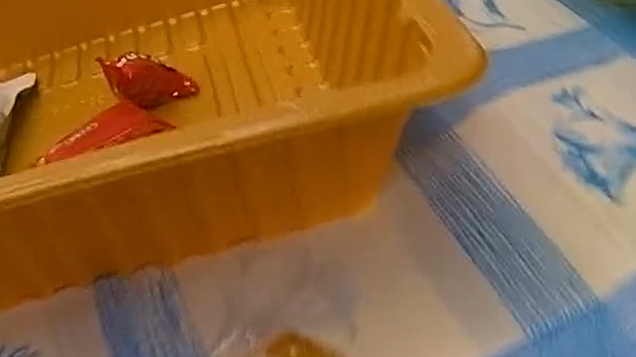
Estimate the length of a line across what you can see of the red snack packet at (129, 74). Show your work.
True size ≈ 3.7 cm
Opposite edges: (97, 59), (180, 98)
Size in the image = sqrt((180 - 97)^2 + (98 - 59)^2) = 92 px
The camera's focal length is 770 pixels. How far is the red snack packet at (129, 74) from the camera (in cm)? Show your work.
Depth = focal length * true size / size in the image = 770 * 3.7 / 92 = 31.0 cm
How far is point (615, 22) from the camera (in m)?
0.302
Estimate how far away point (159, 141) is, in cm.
18.8
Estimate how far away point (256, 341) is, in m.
0.219
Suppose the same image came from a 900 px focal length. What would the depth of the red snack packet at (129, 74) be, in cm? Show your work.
Depth = focal length * true size / size in the image = 900 * 3.7 / 92 = 36.2 cm
